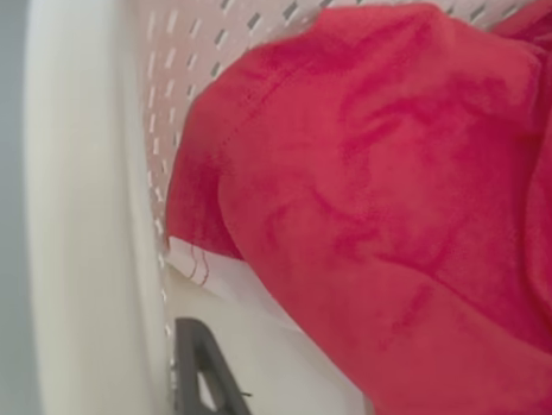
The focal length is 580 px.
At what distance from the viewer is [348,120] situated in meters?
0.219

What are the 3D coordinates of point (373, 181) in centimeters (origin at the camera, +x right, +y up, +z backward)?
(3.3, 0.9, -21.9)

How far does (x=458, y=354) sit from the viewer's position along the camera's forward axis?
198 millimetres

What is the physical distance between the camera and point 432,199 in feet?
0.726

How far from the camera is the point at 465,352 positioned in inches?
7.83

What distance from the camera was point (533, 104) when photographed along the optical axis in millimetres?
226

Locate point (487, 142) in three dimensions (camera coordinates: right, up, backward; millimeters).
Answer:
(73, 22, -228)

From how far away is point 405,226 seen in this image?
0.217 m

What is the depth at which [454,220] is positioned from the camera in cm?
22.1

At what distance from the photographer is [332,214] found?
0.210m

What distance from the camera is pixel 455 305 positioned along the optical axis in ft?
0.673
